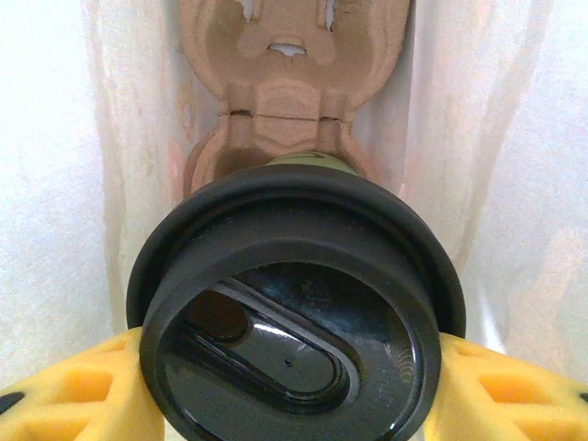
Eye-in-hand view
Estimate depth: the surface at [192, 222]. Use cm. The camera sees the surface at [192, 222] at a depth of 8.5 centimeters.
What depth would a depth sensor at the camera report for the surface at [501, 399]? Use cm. The surface at [501, 399] has a depth from the camera of 6.1 centimeters.
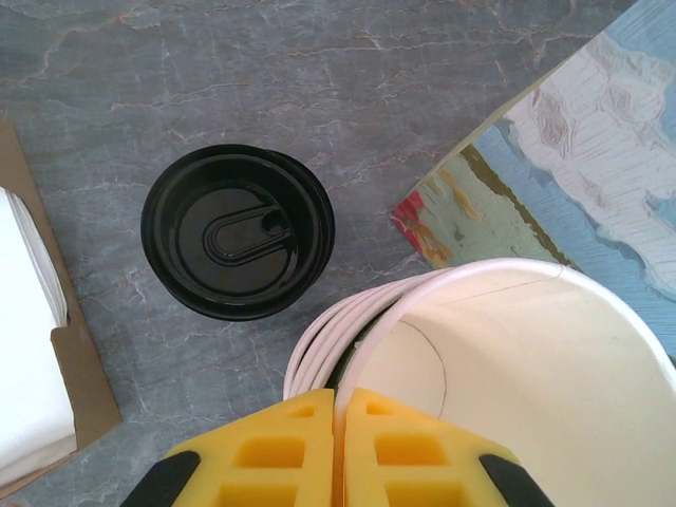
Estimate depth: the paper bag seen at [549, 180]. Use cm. The camera sees the paper bag seen at [549, 180] at a depth of 15.2 centimeters.
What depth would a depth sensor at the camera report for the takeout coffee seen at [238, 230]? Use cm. The takeout coffee seen at [238, 230] has a depth from the camera of 22.1 centimeters.
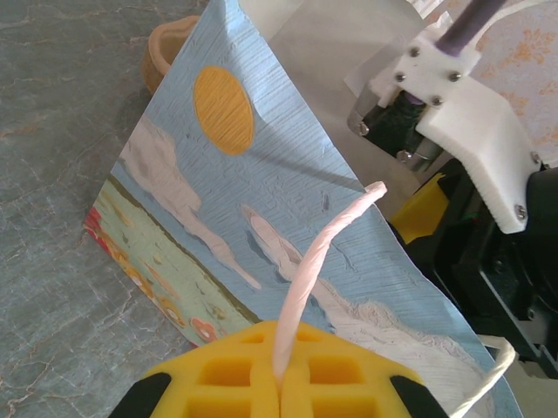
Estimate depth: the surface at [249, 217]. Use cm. The camera sees the surface at [249, 217] at a depth of 14.2 centimeters.
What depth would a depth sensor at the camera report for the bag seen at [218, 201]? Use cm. The bag seen at [218, 201] has a depth from the camera of 14.8 centimeters.
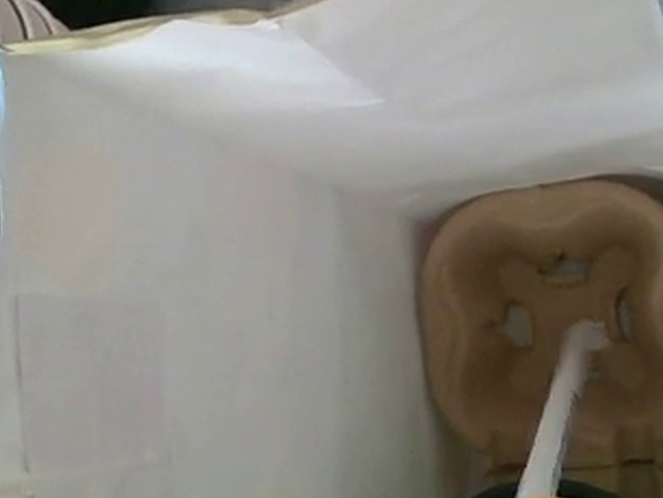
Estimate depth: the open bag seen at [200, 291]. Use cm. The camera sees the open bag seen at [200, 291] at a depth of 20.3 centimeters.
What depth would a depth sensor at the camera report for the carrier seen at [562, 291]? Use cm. The carrier seen at [562, 291] has a depth from the camera of 35.4 centimeters.
